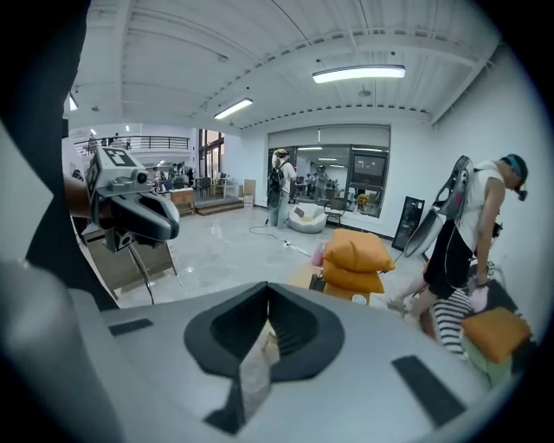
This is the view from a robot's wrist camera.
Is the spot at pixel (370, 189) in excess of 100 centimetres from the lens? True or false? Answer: true
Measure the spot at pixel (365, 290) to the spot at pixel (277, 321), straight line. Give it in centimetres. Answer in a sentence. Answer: The direct distance between the spot at pixel (365, 290) and the spot at pixel (277, 321) works out to 80 centimetres.
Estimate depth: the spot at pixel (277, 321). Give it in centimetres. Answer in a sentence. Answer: The distance from the camera to the spot at pixel (277, 321) is 9 centimetres.
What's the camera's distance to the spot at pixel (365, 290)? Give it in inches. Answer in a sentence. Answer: From the viewpoint of this photo, the spot at pixel (365, 290) is 24 inches away.
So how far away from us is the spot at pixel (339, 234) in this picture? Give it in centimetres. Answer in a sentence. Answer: The estimated depth of the spot at pixel (339, 234) from the camera is 80 centimetres.
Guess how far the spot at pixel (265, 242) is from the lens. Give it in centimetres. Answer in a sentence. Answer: From the viewpoint of this photo, the spot at pixel (265, 242) is 224 centimetres away.
